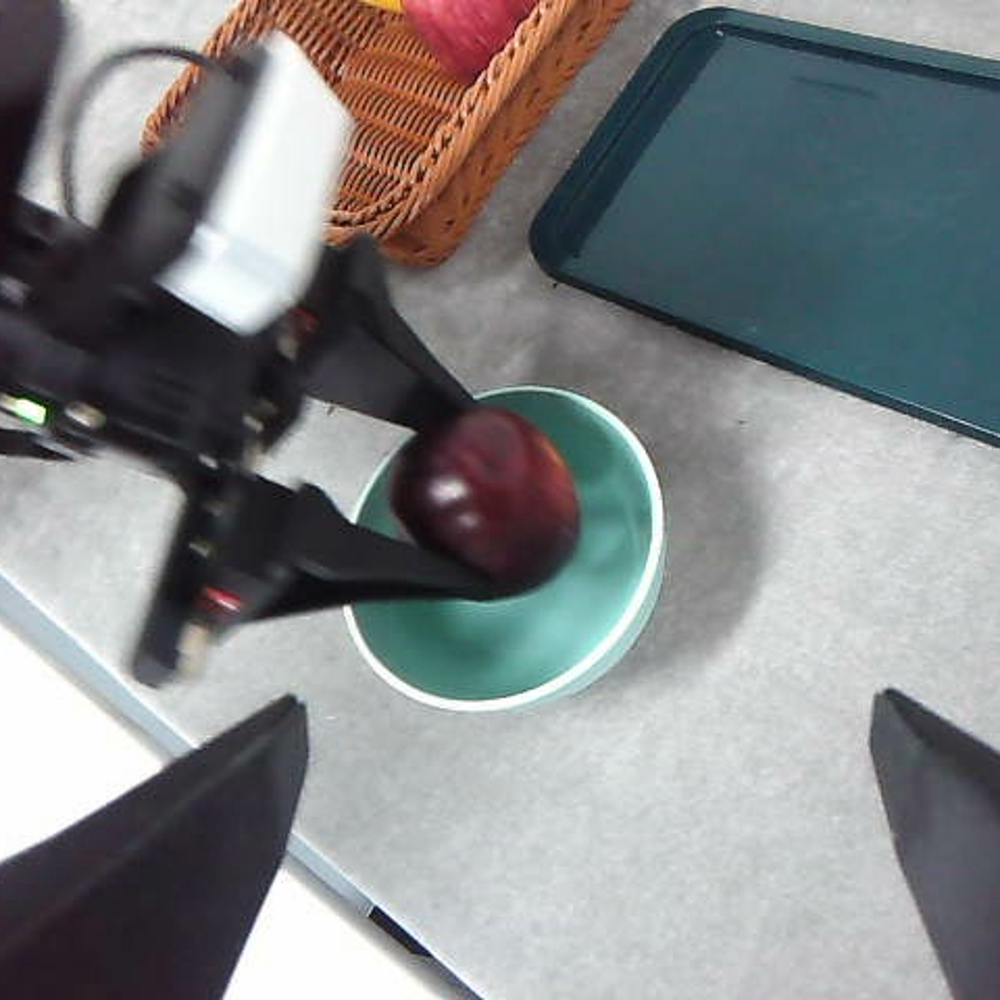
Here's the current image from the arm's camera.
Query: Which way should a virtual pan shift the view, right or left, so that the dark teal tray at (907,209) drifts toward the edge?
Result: left
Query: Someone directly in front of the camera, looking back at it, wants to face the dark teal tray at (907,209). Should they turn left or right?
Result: left
